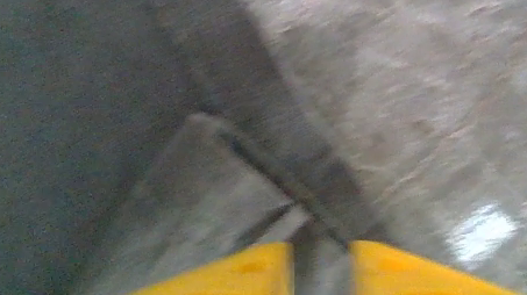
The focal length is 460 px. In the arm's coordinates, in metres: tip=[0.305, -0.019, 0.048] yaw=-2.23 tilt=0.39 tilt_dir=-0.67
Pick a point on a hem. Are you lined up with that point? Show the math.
Hem: at (280, 153)
Going straight down, the gripper lands at: (321, 207)
Gap right in the picture ≈ -0.011 m
Gap up in the picture ≈ 0.016 m
Picture right, in the arm's axes = (cos(yaw), sin(yaw)) = (cos(-2.23), sin(-2.23)) = (-0.612, -0.790)
Picture up, in the arm's axes = (-sin(yaw), cos(yaw)) = (0.790, -0.612)
Move = gap right × picture right + gap up × picture up = -0.011 × (-0.612, -0.790) + 0.016 × (0.790, -0.612) = (0.019, -0.001) m
Target = tip + move = (0.305, -0.019) + (0.019, -0.001) = (0.324, -0.020) m
Length of the move = √(0.019² + (-0.001)²) = 0.019 m
Lined up (within 0.02 m)? 0.019 < 0.02, so yes
